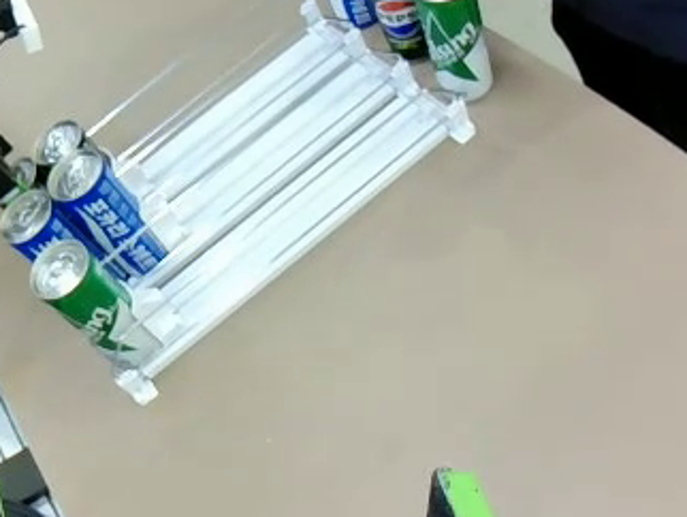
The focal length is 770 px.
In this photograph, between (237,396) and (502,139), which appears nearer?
(237,396)

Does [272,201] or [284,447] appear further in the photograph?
[272,201]

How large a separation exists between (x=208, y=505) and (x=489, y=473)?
0.715 ft

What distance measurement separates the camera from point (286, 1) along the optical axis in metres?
0.846

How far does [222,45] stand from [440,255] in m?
0.378

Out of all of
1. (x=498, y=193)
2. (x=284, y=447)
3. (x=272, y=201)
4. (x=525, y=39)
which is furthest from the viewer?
(x=525, y=39)

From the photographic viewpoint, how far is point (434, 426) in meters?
0.565

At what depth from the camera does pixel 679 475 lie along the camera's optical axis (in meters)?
0.498

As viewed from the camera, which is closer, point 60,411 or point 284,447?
point 284,447

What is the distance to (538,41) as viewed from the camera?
189.0 cm

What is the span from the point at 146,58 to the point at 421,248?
436 mm

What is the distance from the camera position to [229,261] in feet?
2.228

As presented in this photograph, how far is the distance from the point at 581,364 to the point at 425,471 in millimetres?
139

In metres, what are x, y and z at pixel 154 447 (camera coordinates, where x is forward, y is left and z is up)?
(0.614, 0.154, -0.158)

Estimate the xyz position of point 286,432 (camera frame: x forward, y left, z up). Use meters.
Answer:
(0.592, 0.042, -0.136)

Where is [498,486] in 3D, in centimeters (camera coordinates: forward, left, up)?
(53.1, -11.3, -16.1)

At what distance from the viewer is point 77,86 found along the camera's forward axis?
2.893ft

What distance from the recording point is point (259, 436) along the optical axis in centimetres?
59.7

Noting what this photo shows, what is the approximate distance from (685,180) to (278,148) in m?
0.375

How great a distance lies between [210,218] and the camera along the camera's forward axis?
27.96 inches

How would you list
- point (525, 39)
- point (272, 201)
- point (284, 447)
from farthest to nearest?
1. point (525, 39)
2. point (272, 201)
3. point (284, 447)

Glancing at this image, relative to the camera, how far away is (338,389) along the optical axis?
598 mm
